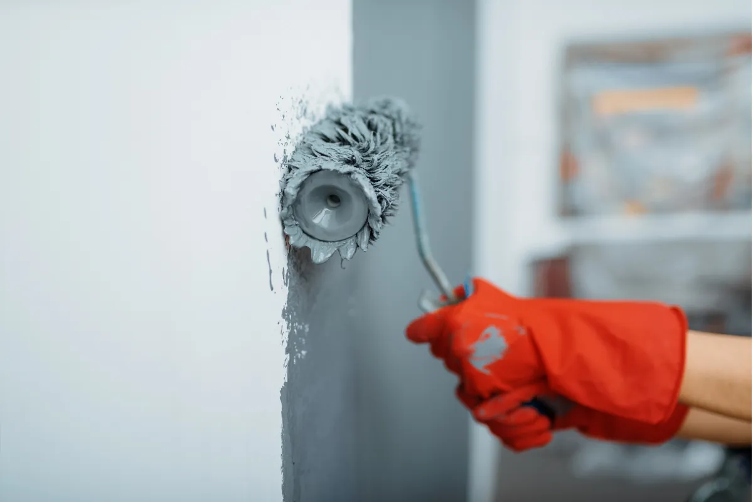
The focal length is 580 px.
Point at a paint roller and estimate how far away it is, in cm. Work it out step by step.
Pixel: (359, 189)
Endpoints: (319, 122), (551, 418)
Apparent span = sqrt((551 - 319)^2 + (418 - 122)^2) = 376 px
Real span ≈ 28.9 cm
Distance from the camera = focal length * real span / apparent span = 580 * 28.9 / 376 = 44.6 cm
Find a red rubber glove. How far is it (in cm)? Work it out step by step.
Pixel: (562, 348)
Endpoints: (409, 325), (682, 366)
Apparent span = sqrt((682 - 409)^2 + (366 - 325)^2) = 276 px
Real span ≈ 26.5 cm
Distance from the camera = focal length * real span / apparent span = 580 * 26.5 / 276 = 55.7 cm
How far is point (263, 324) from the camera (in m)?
0.433
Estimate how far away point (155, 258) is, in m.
0.405
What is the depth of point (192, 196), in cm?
40.6
